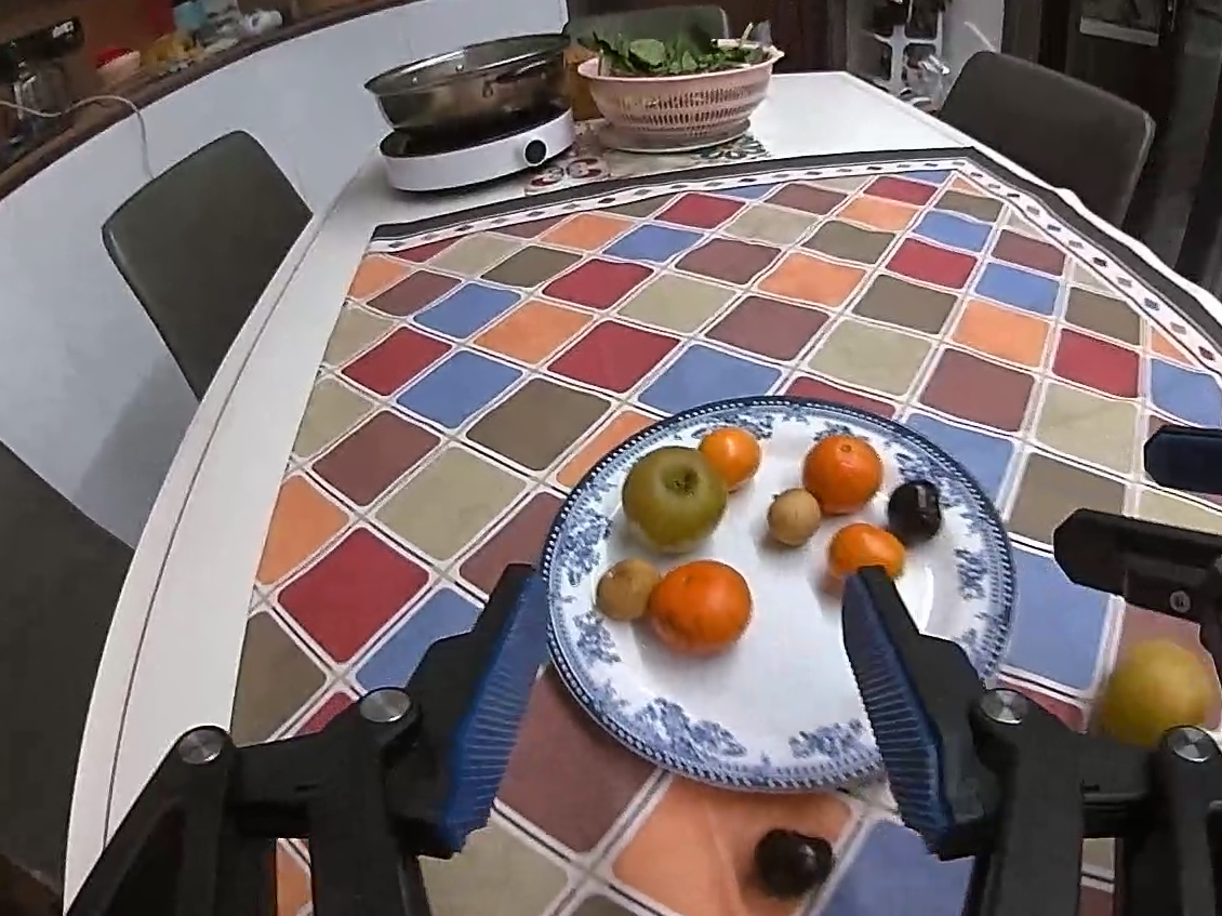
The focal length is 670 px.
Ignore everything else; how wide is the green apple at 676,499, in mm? 46 mm wide.
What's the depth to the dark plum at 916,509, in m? Its depth is about 0.291 m.
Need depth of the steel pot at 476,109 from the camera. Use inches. The camera is 25.9 in from the steel pot at 476,109.
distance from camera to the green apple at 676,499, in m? Roughly 0.284 m.
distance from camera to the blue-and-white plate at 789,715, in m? Maybe 0.238 m.
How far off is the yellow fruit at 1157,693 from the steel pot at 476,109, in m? ~0.767 m
